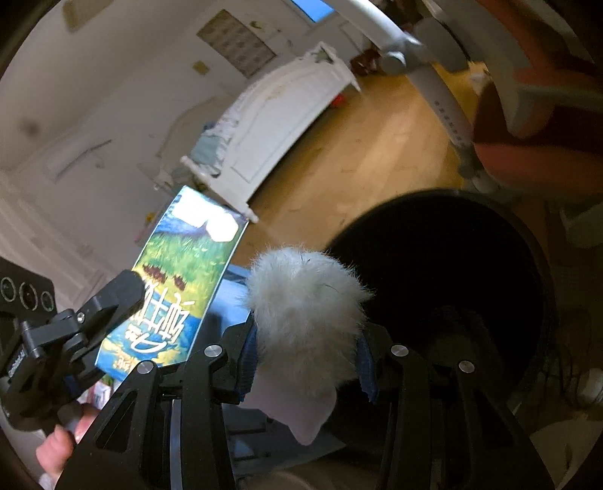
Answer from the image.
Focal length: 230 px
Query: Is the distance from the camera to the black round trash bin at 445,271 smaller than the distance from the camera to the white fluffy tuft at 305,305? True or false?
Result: False
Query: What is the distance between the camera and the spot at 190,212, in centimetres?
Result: 13.0 centimetres from the camera.
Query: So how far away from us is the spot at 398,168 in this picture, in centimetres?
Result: The spot at 398,168 sits about 99.1 centimetres away.
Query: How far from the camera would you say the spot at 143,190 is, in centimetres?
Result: Roughly 260.7 centimetres.
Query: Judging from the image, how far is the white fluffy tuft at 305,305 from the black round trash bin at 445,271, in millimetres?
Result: 337 millimetres
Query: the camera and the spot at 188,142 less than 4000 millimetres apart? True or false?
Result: True
